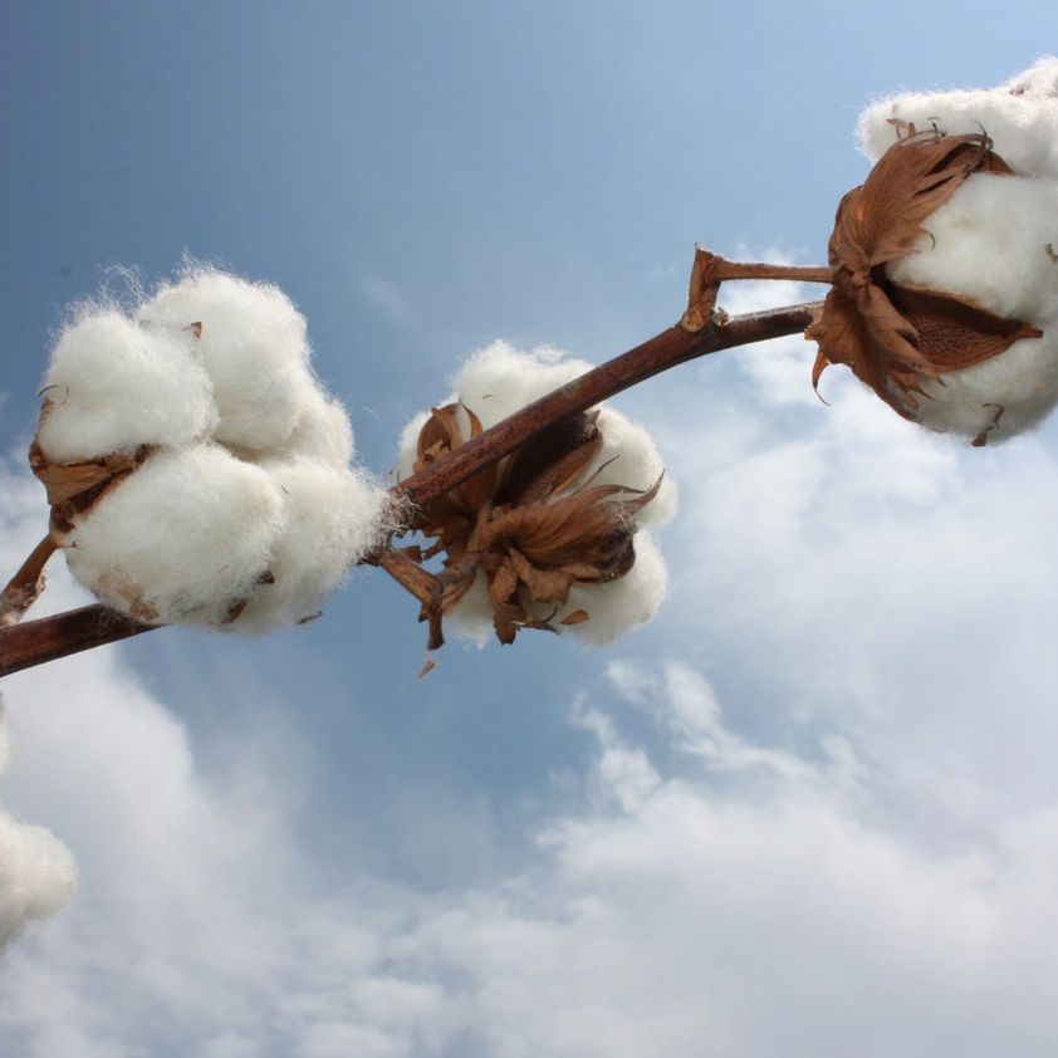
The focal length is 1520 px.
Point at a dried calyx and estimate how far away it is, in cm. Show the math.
Pixel: (891, 309)
Edges: (891, 406), (920, 132)
Apparent span = sqrt((920 - 891)^2 + (406 - 132)^2) = 276 px
Real span ≈ 4.9 cm
Distance from the camera = focal length * real span / apparent span = 1520 * 4.9 / 276 = 27.0 cm
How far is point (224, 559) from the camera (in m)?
0.25
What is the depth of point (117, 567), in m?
0.24
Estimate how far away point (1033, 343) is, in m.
0.27
